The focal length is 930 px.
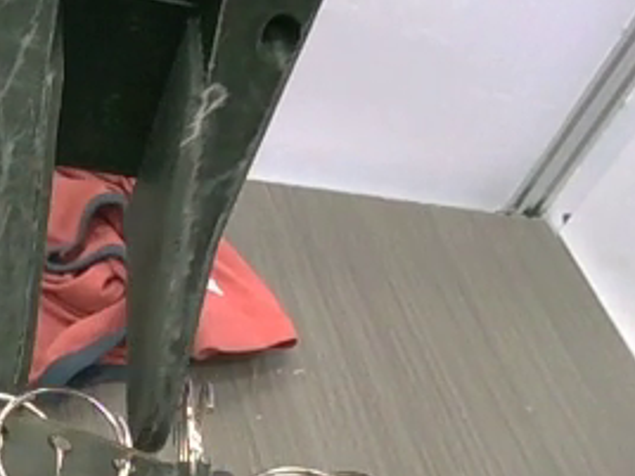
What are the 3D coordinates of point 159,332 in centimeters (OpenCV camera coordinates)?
(-2.9, 1.7, 16.9)

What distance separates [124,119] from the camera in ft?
0.692

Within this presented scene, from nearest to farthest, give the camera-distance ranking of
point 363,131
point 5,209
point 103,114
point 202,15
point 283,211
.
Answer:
point 5,209, point 202,15, point 103,114, point 283,211, point 363,131

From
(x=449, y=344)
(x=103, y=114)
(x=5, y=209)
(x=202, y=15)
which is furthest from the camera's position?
(x=449, y=344)

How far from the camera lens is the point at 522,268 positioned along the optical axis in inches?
38.32

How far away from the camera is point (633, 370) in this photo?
910mm

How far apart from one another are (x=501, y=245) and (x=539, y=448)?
10.64 inches

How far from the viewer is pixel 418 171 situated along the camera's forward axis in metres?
1.039

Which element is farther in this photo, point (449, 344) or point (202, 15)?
point (449, 344)

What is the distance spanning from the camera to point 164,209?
177 millimetres

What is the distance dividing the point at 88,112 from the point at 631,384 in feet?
2.568

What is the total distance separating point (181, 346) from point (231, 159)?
0.117ft

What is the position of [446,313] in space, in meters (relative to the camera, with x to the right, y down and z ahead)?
(0.116, 0.071, 0.868)

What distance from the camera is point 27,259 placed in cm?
16.0

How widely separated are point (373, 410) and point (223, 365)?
0.125m

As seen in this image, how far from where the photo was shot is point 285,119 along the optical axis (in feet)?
3.102

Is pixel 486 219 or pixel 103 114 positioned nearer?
pixel 103 114

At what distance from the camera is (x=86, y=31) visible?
0.194m

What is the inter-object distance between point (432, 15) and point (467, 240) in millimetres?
220

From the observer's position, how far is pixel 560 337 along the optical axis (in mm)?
907

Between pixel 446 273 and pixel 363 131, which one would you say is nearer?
pixel 446 273

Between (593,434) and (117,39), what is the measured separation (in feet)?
2.333

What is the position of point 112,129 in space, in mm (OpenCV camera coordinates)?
(-47, -25, 213)
